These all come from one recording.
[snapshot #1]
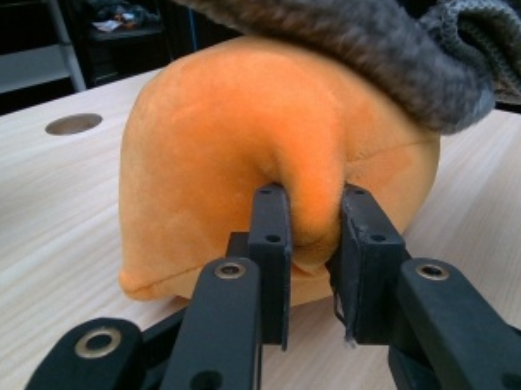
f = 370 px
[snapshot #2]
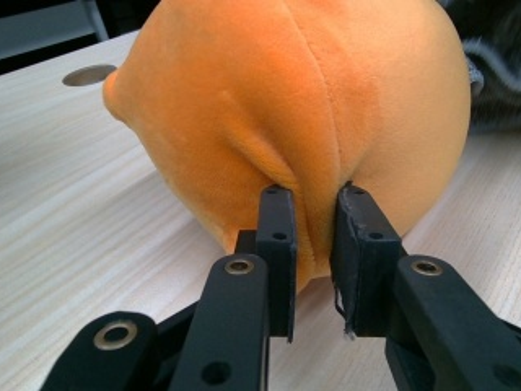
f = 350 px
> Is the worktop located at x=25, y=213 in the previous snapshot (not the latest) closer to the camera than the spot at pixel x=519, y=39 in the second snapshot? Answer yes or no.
No
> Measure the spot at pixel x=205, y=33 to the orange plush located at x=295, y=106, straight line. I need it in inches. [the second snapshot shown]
Approx. 1.4 inches
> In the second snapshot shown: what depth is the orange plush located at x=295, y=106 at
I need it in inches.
Approx. 3.9 inches
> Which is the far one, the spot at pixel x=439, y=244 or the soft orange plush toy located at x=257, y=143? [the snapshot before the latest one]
The spot at pixel x=439, y=244
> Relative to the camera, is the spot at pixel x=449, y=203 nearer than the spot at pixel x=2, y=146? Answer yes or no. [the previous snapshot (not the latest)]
Yes
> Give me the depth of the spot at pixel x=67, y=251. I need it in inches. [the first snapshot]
Approx. 8.1 inches
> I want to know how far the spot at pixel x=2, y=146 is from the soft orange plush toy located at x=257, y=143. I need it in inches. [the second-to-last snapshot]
Approx. 12.4 inches
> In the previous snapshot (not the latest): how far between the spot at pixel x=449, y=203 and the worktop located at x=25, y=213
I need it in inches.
Approx. 10.3 inches
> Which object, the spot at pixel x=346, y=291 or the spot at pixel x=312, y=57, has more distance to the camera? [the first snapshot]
The spot at pixel x=312, y=57
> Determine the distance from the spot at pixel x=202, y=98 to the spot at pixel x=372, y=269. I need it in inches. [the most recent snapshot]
Approx. 2.9 inches
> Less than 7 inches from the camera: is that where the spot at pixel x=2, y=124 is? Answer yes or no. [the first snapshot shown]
No
